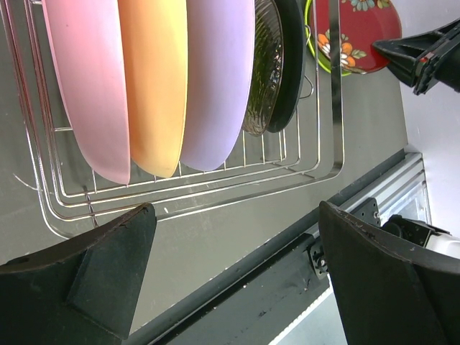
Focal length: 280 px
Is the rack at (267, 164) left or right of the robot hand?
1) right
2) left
1
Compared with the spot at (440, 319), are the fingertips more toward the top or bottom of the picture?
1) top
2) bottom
1
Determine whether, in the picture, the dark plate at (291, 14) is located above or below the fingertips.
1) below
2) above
2
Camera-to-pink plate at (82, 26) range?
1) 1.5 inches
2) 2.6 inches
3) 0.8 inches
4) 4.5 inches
4
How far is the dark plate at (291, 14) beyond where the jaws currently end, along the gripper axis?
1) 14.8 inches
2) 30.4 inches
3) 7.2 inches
3
